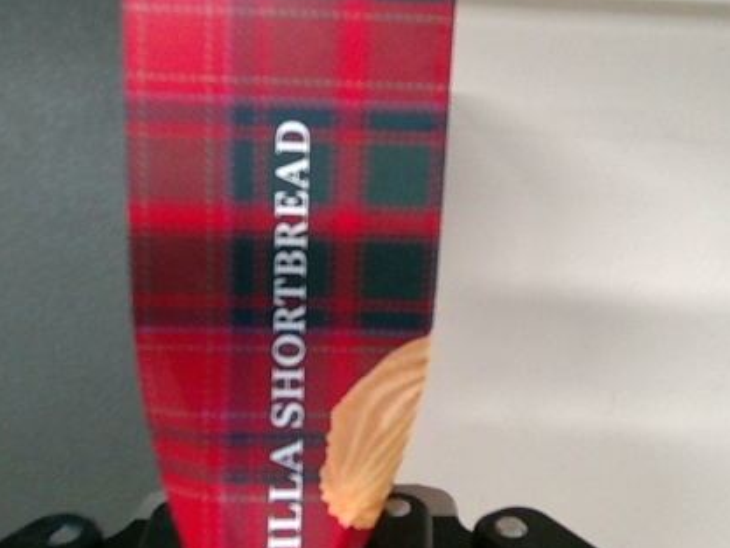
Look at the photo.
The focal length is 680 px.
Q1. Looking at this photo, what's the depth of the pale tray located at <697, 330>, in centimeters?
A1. 25.4 cm.

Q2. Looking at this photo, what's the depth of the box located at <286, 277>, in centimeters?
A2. 9.2 cm.

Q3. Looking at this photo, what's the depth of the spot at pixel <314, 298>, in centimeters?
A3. 9.3 cm.

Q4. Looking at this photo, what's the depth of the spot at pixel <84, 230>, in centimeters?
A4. 23.4 cm.

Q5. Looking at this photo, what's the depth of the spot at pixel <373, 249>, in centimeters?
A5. 9.2 cm.

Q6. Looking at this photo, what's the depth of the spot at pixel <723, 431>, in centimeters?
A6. 25.9 cm.

